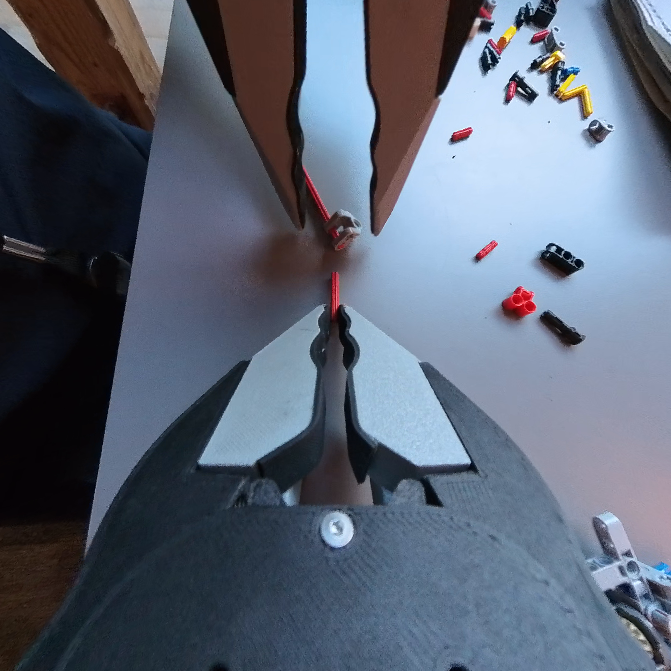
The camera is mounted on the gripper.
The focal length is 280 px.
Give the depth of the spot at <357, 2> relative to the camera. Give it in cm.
22.0 cm
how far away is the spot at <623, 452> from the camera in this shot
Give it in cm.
15.0 cm
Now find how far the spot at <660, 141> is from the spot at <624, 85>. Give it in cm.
5.6 cm
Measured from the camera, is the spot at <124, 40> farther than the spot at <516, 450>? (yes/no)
yes
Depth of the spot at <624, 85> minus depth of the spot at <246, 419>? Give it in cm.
15.0 cm
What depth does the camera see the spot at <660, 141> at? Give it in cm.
21.3 cm
